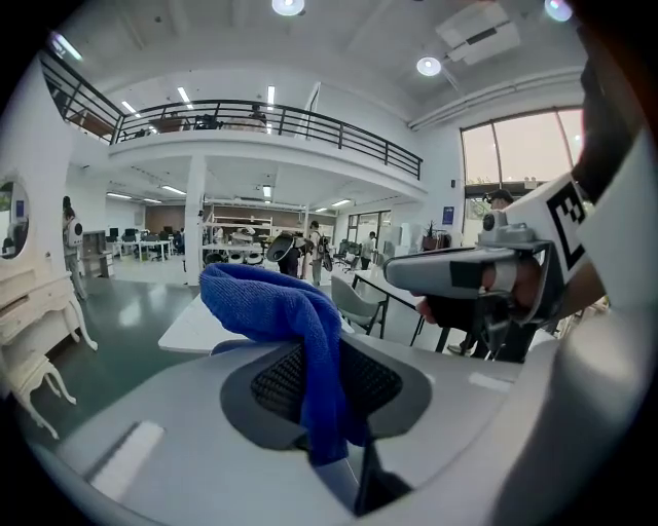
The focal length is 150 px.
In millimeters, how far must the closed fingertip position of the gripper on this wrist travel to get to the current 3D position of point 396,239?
4923

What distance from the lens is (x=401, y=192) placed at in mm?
3494

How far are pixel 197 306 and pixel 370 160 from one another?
146.22 inches

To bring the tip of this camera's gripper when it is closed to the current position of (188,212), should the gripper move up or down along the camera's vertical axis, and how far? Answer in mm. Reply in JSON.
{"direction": "up", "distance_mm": 906}

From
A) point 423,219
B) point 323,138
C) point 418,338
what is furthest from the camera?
point 423,219

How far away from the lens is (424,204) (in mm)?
3929

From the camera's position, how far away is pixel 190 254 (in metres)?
2.18

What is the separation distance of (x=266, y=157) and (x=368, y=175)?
209.8 centimetres

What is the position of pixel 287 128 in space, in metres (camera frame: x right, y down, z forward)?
(-0.769, -2.703, 2.525)

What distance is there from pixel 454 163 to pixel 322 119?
3453 millimetres

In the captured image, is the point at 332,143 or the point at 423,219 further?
the point at 423,219

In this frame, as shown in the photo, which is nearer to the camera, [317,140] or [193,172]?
[193,172]

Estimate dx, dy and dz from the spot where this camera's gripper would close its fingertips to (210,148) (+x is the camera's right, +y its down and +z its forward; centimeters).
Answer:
(-198.7, -201.9, 183.5)

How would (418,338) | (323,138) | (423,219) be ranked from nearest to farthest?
(418,338)
(323,138)
(423,219)

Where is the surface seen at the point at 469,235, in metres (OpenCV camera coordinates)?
(3.473, -0.646, 2.943)

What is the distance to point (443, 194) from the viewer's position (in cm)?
335.7

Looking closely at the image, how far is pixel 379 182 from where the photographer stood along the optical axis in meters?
3.21

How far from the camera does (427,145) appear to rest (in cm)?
354.7

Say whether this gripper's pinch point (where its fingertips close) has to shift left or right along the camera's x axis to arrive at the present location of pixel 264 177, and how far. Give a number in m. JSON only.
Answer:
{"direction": "left", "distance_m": 1.688}

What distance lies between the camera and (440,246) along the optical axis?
3.25 meters

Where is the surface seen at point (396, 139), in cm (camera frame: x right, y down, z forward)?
(199.7, -348.5, 348.5)

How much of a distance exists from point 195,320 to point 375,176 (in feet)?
12.44

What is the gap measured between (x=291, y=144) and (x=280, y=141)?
0.21 meters

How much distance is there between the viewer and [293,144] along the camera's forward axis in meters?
2.35

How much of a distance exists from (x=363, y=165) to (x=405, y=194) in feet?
4.71

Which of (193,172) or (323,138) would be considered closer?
(193,172)

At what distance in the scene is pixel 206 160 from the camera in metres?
2.08
